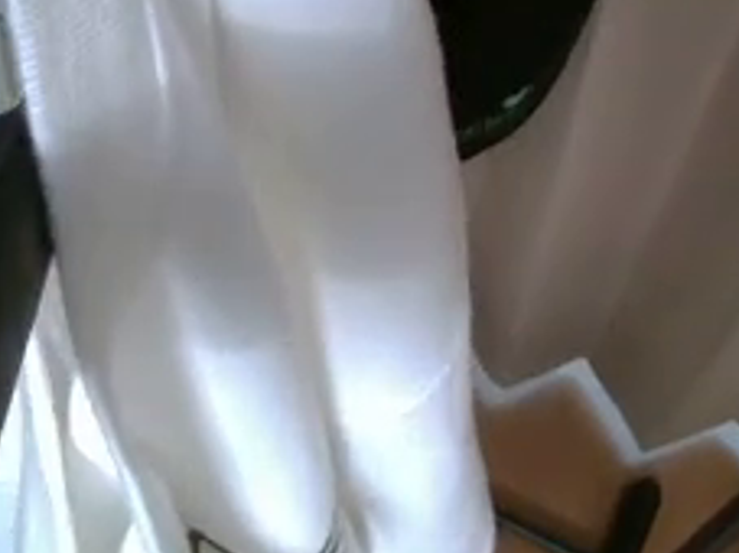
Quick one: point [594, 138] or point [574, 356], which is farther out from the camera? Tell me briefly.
I think point [574, 356].

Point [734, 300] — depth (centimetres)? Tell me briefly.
The depth is 97 centimetres.

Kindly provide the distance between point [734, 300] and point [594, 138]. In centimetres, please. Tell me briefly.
It's about 22 centimetres.

